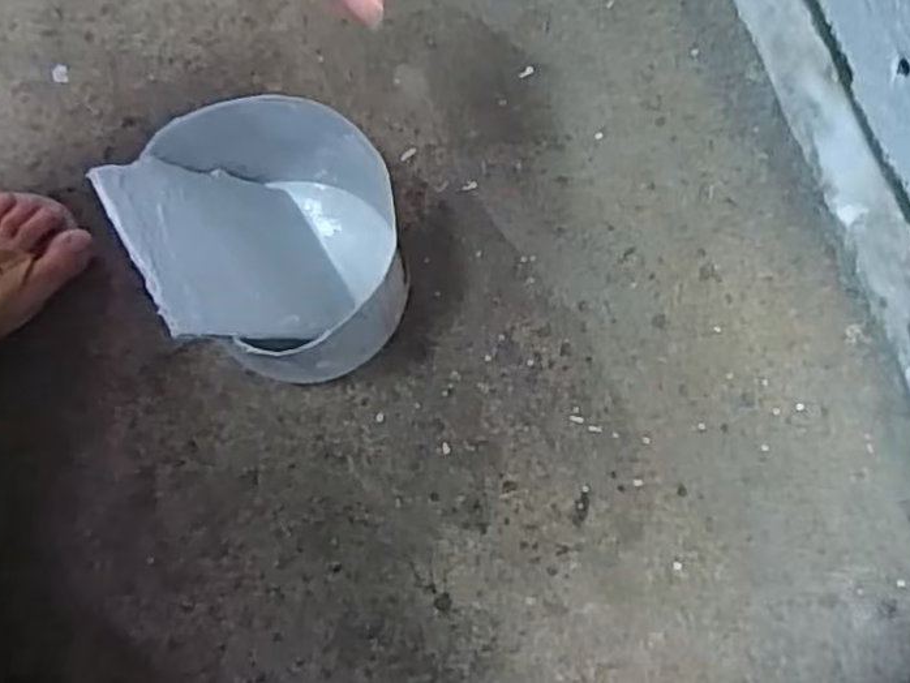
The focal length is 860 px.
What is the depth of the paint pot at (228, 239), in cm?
56.6
